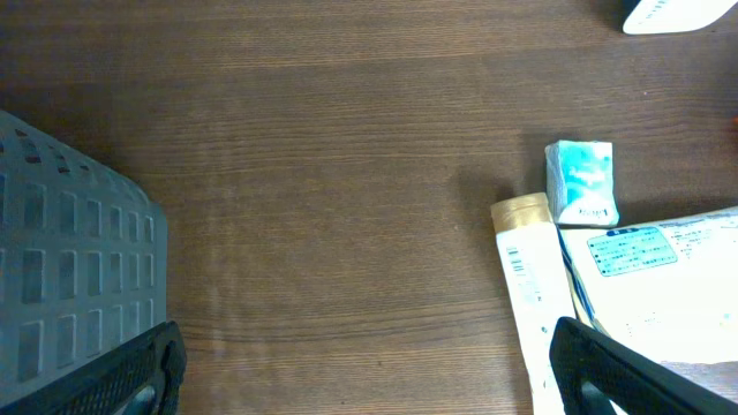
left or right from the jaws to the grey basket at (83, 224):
Left
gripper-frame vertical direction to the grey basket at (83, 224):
Down
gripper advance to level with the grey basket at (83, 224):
130 mm
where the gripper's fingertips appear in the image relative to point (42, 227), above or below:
Below
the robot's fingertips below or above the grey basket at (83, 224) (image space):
Below
